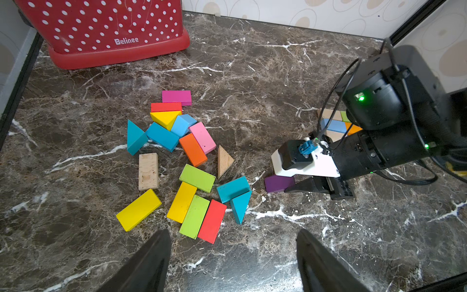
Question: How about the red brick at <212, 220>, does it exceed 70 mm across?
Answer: Nope

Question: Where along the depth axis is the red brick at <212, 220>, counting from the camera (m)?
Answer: 0.278 m

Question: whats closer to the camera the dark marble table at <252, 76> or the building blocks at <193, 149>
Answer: The building blocks

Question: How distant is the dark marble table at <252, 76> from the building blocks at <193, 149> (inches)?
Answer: 10.0 in

